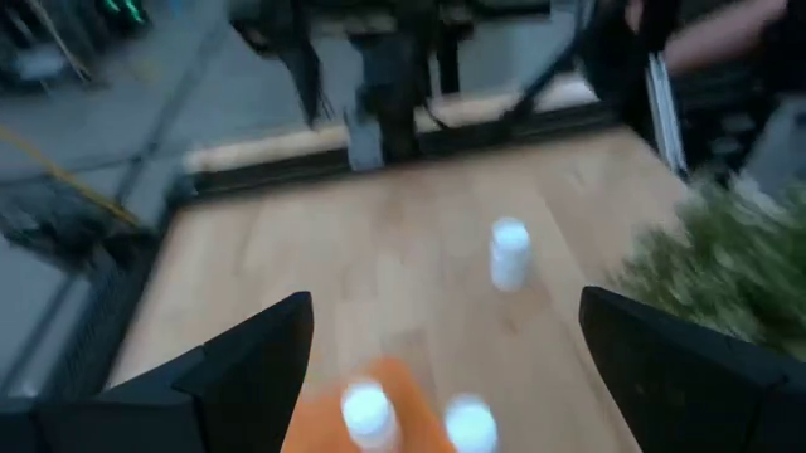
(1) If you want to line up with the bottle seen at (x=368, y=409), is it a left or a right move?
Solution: Left
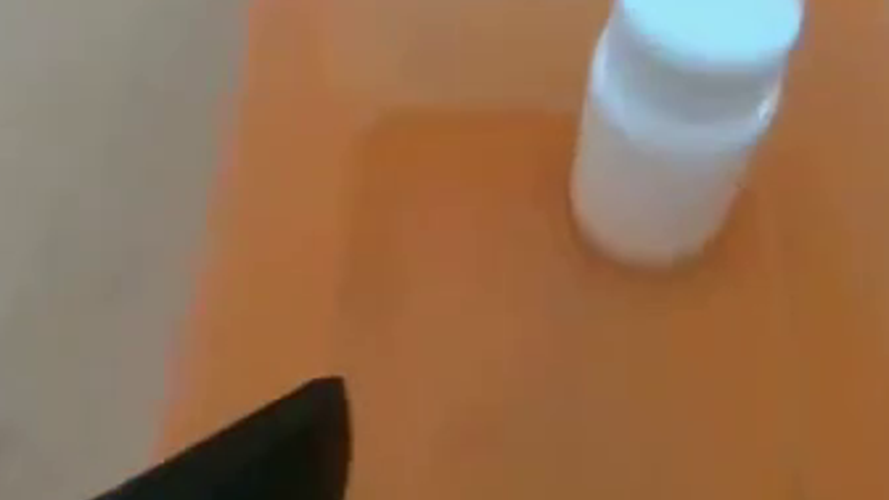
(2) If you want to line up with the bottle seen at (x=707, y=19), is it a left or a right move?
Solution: Right
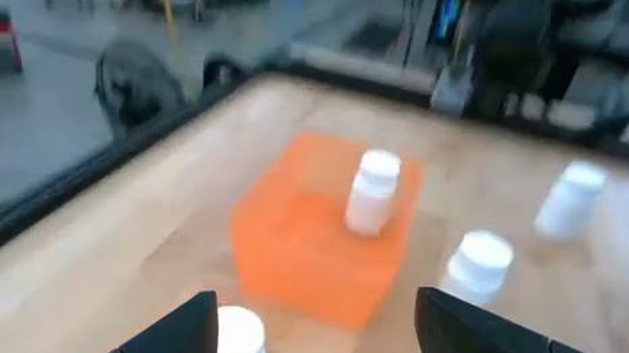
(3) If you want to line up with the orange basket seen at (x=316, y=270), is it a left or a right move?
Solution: Right
